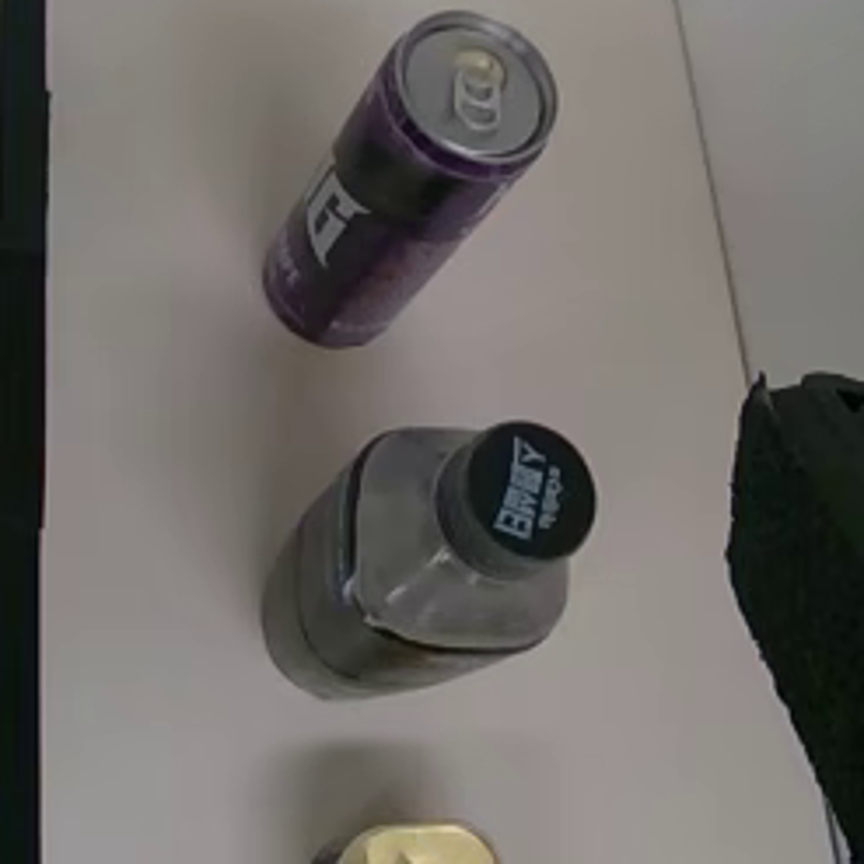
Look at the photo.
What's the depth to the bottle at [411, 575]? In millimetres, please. around 381 millimetres
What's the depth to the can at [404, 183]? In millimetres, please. around 432 millimetres
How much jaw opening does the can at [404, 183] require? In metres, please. around 0.054 metres
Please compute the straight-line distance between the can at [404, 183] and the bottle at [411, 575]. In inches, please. around 4.9 inches
